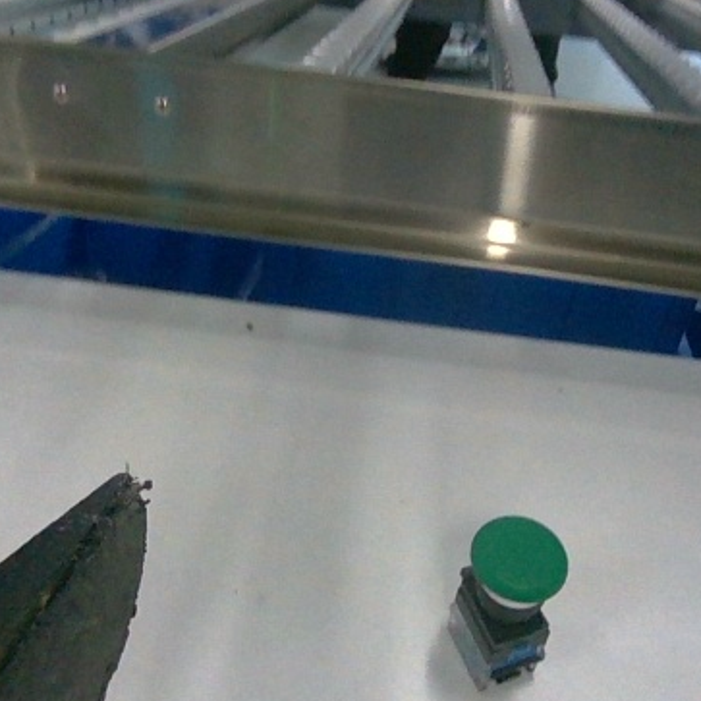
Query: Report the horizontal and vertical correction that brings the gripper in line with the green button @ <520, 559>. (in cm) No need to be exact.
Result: 4 cm to the right, 16 cm down
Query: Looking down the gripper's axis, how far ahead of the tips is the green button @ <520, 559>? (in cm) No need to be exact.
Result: Roughly 14 cm
